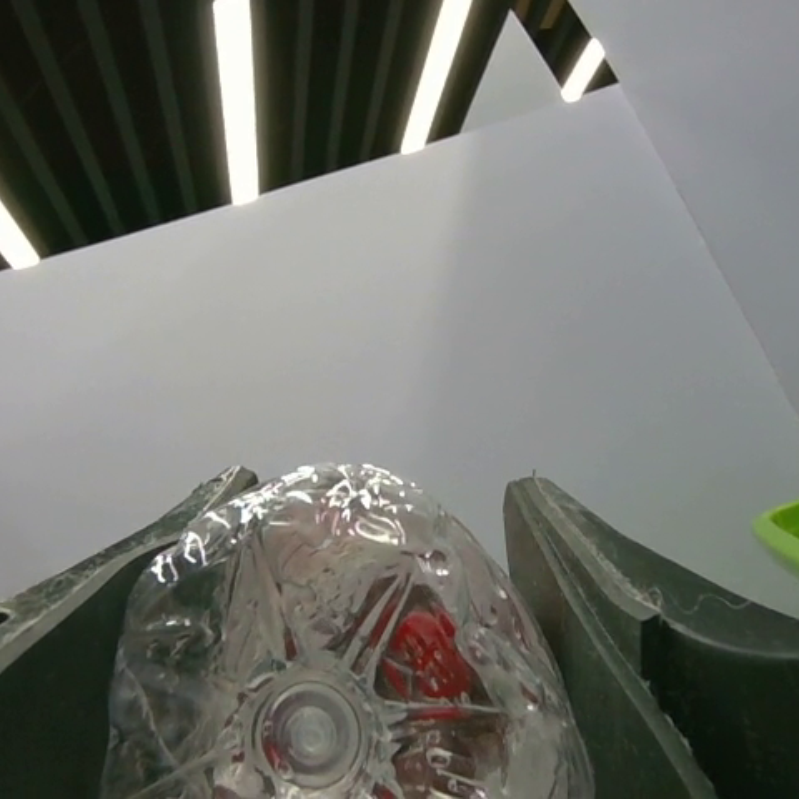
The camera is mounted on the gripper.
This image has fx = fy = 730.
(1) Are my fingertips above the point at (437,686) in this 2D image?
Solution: Yes
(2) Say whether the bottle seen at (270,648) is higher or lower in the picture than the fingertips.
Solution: Lower
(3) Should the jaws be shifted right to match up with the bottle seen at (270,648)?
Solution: No
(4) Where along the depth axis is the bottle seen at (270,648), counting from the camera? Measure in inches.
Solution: Roughly 3.7 in
